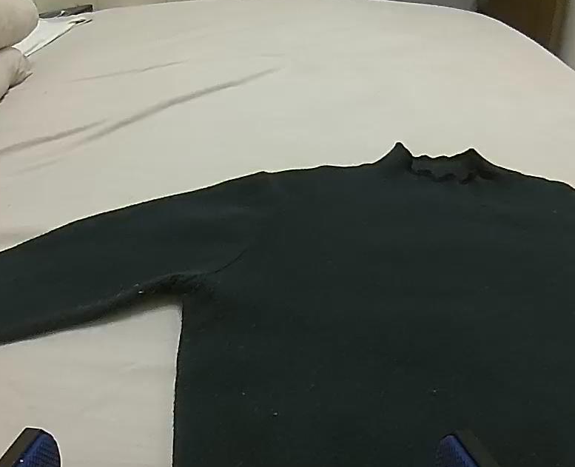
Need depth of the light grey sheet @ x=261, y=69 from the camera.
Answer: 81.0 centimeters
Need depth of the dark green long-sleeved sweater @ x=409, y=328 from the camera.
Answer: 31.7 centimeters
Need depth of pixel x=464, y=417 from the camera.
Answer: 26.3 centimeters
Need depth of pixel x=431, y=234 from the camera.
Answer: 40.6 centimeters
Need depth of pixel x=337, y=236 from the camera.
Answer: 40.4 centimeters
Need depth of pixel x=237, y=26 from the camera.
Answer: 112.5 centimeters
